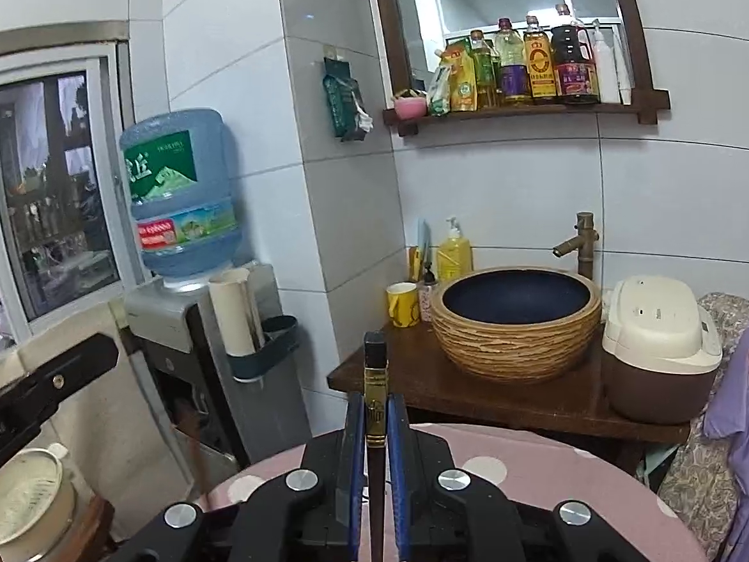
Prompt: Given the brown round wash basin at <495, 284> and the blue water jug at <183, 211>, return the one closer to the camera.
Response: That's the blue water jug.

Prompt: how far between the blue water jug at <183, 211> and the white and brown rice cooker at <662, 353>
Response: I get 93.7 cm.

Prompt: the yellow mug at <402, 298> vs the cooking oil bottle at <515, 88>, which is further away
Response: the yellow mug

